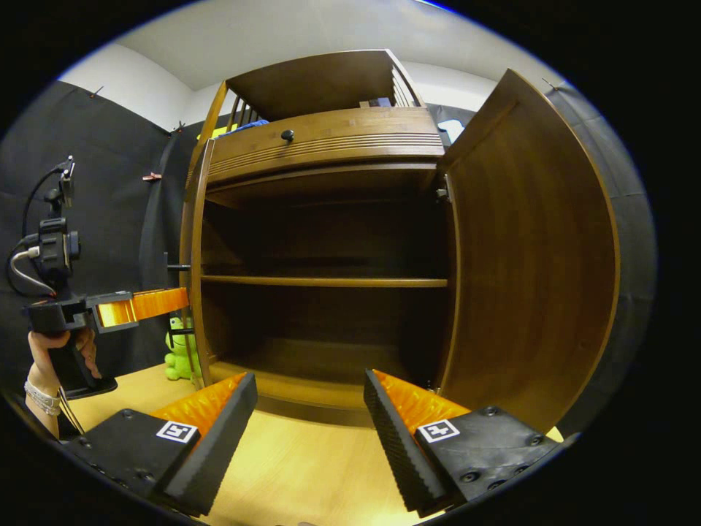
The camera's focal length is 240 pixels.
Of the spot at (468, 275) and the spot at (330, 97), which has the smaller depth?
The spot at (468, 275) is closer to the camera.
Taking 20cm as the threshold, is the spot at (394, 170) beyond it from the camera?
yes
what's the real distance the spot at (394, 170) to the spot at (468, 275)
roughly 23.8cm
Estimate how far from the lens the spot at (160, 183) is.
Its depth is about 84.6cm.
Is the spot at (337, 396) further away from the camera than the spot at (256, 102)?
no
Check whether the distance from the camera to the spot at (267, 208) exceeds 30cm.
yes
